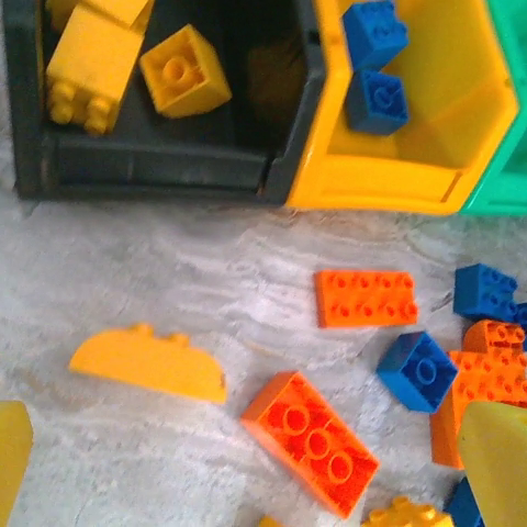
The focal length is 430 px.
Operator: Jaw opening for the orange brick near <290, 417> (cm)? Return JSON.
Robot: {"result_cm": 3.4}
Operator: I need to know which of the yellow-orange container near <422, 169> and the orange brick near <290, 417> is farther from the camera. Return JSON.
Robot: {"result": "yellow-orange container"}
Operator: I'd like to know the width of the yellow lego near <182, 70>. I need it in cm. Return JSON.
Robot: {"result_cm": 4.0}
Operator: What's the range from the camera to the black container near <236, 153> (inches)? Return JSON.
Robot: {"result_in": 7.6}
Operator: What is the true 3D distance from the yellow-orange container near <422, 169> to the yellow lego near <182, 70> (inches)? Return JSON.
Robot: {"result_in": 5.5}
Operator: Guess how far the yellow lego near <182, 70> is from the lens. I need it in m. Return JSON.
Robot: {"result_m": 0.220}
